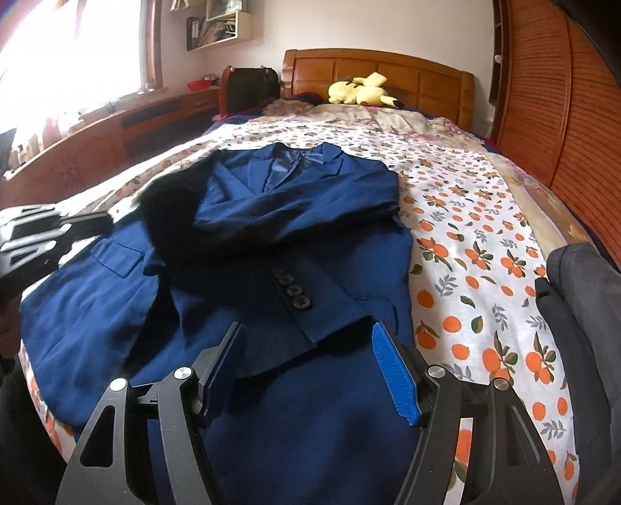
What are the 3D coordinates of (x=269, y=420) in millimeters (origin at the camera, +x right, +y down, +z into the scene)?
(-26, 96, 123)

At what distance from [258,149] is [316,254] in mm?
463

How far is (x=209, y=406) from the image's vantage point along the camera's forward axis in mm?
62

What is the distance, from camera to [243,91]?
1.145m

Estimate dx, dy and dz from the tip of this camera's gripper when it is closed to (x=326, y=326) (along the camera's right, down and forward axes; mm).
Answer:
(10, 8, 39)

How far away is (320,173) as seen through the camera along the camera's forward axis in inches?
17.85

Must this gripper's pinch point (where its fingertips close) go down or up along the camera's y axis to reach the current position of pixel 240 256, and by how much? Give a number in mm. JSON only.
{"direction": "up", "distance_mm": 44}

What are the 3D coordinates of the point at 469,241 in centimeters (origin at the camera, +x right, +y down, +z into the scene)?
(24.4, -3.6, 30.8)

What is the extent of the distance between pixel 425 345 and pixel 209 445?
189 millimetres

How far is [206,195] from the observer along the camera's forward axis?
0.367 metres

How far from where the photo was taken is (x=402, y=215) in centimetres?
34.8

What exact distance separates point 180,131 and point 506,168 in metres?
1.805

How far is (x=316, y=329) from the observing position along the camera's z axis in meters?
0.168

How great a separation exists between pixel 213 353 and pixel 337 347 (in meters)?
0.101

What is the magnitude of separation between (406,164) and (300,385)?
1.904 feet

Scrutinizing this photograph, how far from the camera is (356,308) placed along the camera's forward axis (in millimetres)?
180

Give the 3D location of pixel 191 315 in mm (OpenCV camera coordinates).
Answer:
(-95, 40, 170)

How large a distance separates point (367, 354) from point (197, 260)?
6.70 inches

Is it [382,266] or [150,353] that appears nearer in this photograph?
[150,353]

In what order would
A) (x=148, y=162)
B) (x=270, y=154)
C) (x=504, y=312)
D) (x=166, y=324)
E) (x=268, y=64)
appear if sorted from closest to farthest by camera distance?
(x=166, y=324) → (x=504, y=312) → (x=270, y=154) → (x=148, y=162) → (x=268, y=64)

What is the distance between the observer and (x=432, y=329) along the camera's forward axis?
20.2cm

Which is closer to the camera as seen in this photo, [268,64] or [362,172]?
[362,172]

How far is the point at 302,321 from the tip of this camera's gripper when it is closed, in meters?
0.047

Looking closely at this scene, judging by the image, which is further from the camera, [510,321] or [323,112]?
[323,112]

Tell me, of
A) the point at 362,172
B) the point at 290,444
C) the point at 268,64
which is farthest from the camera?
the point at 268,64

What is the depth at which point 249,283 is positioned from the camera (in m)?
0.207

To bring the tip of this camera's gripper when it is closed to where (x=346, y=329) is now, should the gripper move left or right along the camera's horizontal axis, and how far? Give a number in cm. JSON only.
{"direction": "right", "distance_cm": 2.5}
